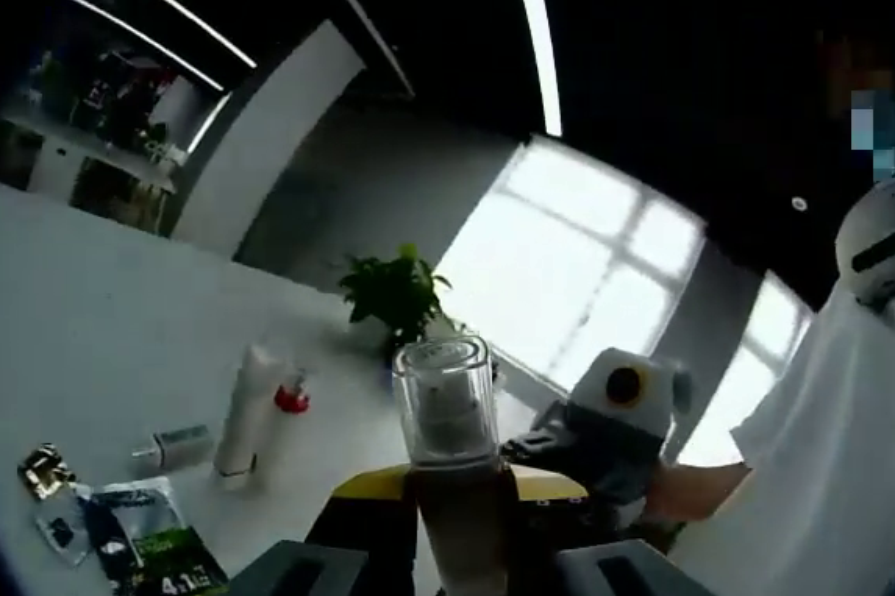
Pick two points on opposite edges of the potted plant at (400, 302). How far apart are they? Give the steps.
True span ≈ 33.9 cm
Endpoints: (356, 256), (425, 329)
Span in the image = √((425 − 356)² + (329 − 256)²) = 100 px
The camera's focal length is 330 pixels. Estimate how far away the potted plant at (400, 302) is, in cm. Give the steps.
Depth = focal length × true span / span in the image = 330 × 33.9 / 100 = 111.9 cm
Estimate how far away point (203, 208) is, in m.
1.98
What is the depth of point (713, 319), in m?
1.86
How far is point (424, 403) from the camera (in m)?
0.10
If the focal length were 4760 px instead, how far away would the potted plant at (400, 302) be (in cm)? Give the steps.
Depth = focal length × true span / span in the image = 4760 × 33.9 / 100 = 1613.6 cm
